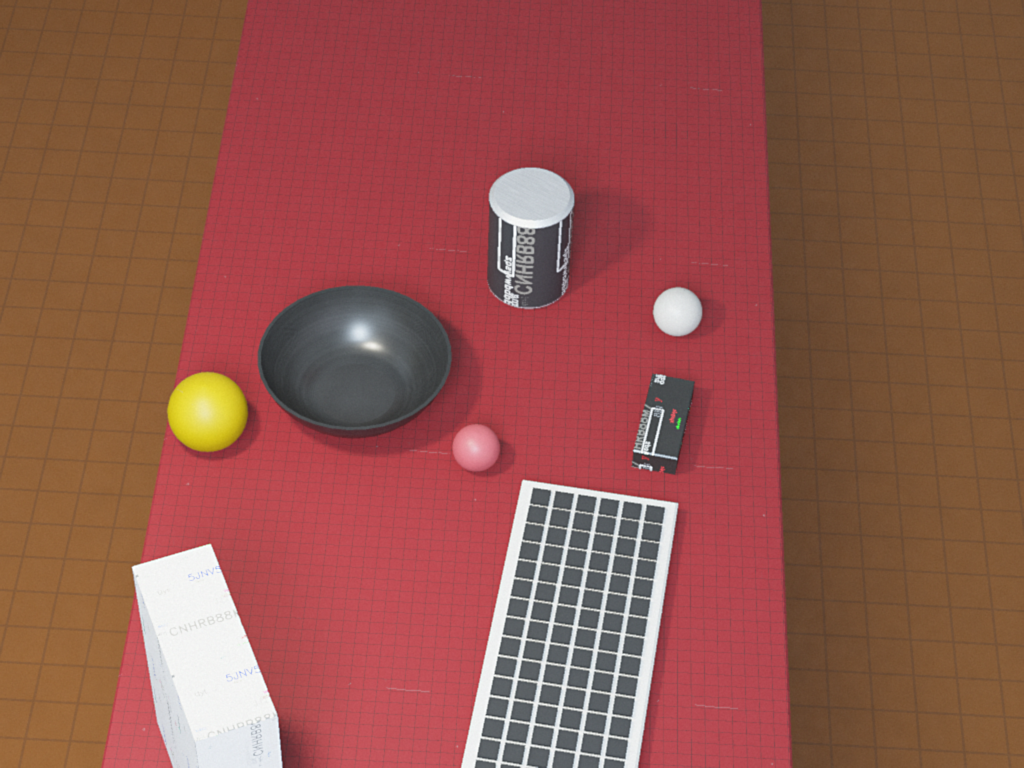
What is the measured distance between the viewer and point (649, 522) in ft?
6.131

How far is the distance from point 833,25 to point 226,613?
6.395ft

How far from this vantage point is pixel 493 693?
68.94 inches

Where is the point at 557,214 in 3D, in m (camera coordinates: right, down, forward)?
(0.039, -0.146, 1.965)

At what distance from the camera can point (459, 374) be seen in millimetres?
1988

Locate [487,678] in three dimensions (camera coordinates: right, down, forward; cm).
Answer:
(-1.9, 22.8, 176.4)

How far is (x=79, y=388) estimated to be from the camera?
2783mm

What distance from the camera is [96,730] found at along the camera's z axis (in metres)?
2.464

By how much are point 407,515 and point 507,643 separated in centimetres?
16.2

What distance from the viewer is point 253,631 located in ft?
5.916

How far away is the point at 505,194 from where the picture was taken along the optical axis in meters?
1.980

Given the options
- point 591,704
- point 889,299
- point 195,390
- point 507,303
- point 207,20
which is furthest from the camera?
point 207,20

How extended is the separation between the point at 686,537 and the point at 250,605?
14.20 inches

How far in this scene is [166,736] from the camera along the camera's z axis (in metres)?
1.704

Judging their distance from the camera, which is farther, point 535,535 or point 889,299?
point 889,299

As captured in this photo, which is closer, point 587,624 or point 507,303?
point 587,624

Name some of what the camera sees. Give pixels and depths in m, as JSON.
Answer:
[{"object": "ball", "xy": [207, 412], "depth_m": 1.875}, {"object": "bowl", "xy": [354, 360], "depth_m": 1.989}]

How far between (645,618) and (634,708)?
0.273ft
